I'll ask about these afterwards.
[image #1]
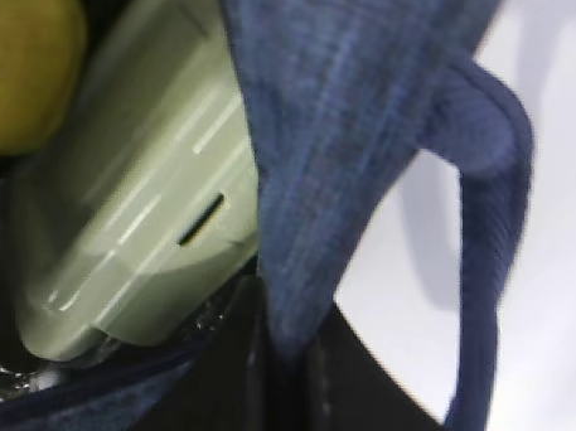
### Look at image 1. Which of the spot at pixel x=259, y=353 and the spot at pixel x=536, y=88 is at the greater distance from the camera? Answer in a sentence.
Of the spot at pixel x=259, y=353 and the spot at pixel x=536, y=88, the camera is farther from the spot at pixel x=536, y=88.

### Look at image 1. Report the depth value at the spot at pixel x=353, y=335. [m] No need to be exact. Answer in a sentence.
The spot at pixel x=353, y=335 has a depth from the camera of 0.09 m.

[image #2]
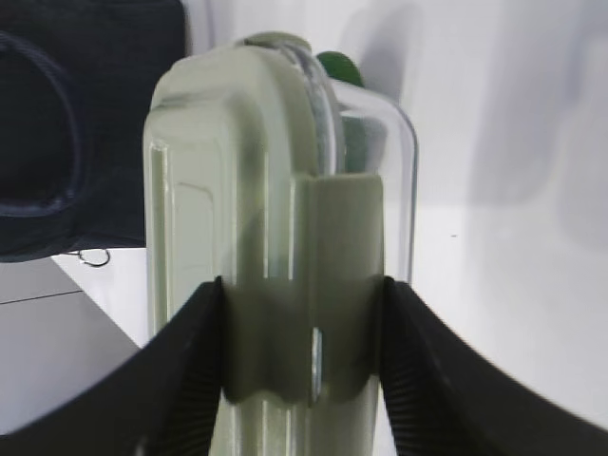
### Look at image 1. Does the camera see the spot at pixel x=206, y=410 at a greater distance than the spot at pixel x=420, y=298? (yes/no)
No.

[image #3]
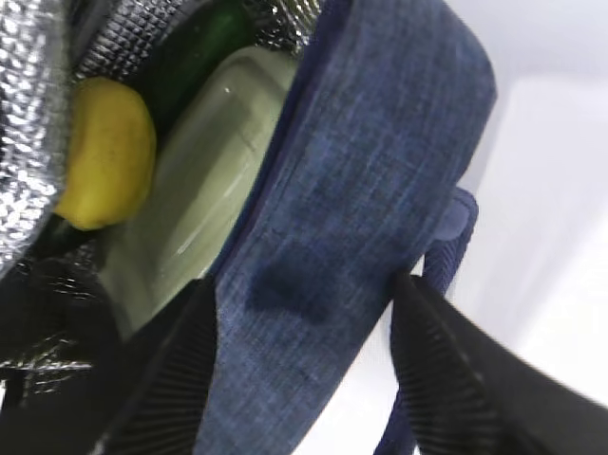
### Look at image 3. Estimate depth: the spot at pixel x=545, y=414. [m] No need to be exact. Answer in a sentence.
The spot at pixel x=545, y=414 lies at roughly 0.06 m from the camera.

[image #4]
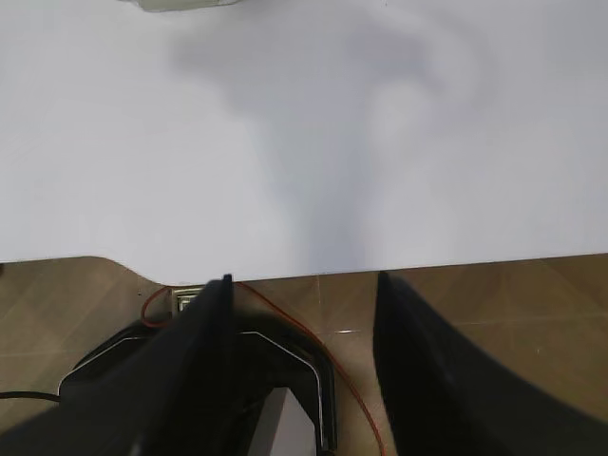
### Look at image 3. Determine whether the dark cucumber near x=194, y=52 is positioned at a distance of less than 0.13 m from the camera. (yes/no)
No.

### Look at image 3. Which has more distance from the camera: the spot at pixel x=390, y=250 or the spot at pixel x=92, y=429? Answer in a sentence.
Of the spot at pixel x=92, y=429 and the spot at pixel x=390, y=250, the more distant from the viewpoint is the spot at pixel x=390, y=250.

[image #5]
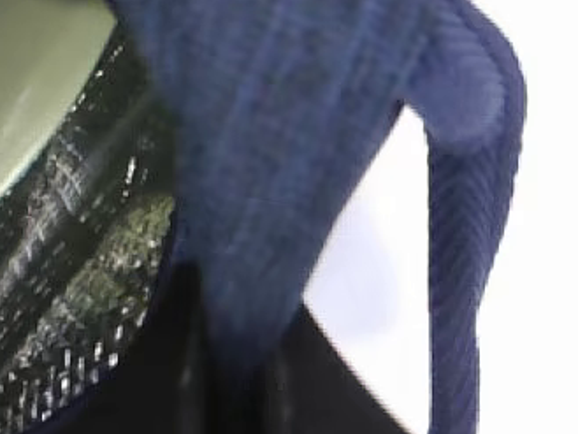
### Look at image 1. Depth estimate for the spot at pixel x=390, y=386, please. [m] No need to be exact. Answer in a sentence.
The photo places the spot at pixel x=390, y=386 at a depth of 0.08 m.

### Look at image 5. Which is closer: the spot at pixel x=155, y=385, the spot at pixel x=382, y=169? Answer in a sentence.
Between the spot at pixel x=155, y=385 and the spot at pixel x=382, y=169, the lens is nearest to the spot at pixel x=155, y=385.

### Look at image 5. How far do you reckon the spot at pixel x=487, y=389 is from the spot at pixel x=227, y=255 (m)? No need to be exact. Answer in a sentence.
Measured in 3D, the distance from the spot at pixel x=487, y=389 to the spot at pixel x=227, y=255 is 0.29 m.

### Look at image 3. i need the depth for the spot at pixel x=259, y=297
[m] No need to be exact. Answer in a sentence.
The camera sees the spot at pixel x=259, y=297 at a depth of 0.13 m.

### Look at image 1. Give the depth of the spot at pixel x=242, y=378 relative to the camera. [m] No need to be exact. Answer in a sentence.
The spot at pixel x=242, y=378 has a depth from the camera of 0.08 m.

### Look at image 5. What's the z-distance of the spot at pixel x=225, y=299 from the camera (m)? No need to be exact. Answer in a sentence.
The distance between the lens and the spot at pixel x=225, y=299 is 0.10 m.

